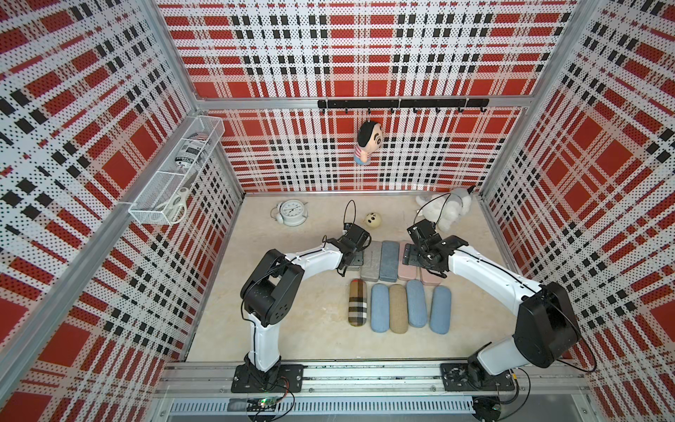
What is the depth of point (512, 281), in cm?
48.8
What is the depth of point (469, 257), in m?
0.567
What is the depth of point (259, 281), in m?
0.524
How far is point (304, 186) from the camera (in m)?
1.277
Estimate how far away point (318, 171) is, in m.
1.202
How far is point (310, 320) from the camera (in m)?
0.866
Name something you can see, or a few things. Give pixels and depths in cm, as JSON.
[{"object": "white alarm clock", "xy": [290, 212], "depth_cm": 110.9}]
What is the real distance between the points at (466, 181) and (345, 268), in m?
0.767
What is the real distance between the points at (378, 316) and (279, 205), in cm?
62.0
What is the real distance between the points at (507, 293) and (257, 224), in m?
0.953
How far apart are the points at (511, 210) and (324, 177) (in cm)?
83.3
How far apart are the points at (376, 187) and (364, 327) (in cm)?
68.1
